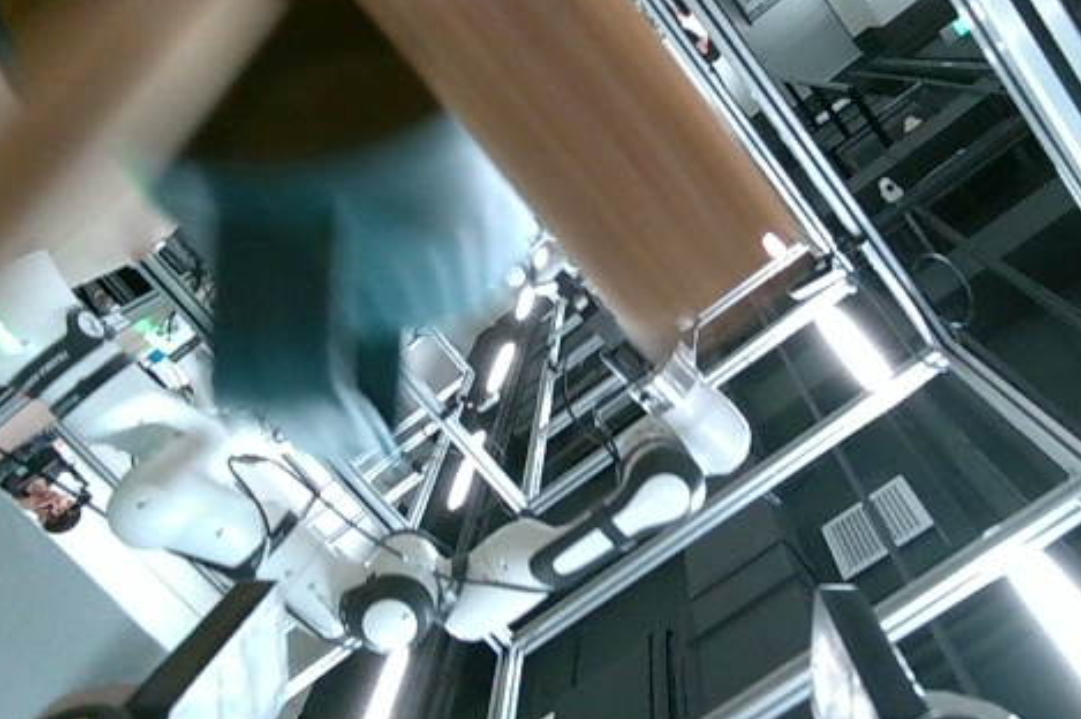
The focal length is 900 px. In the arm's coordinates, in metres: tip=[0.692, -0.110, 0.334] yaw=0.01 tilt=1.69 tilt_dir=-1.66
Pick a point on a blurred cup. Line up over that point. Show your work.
Blurred cup: at (328, 291)
Going straight down, the gripper lands at: (310, 381)
Error right in the picture ~ 0.014 m
Error up in the picture ~ 0.001 m
Picture right, in the arm's axes = (cos(yaw), sin(yaw)) = (cos(0.01), sin(0.01)) = (1.000, 0.010)
Picture up, in the arm's axes = (-sin(yaw), cos(yaw)) = (-0.010, 1.000)
Move = error right * picture right + error up * picture up = 0.014 * (1.000, 0.010) + 0.001 * (-0.010, 1.000) = (0.014, 0.001) m
Target = tip + move = (0.692, -0.110) + (0.014, 0.001) = (0.706, -0.109) m
Length of the move = sqrt(0.014**2 + 0.001**2) = 0.014 m
Lined up already (within 0.02 m)? 0.014 < 0.02, so yes
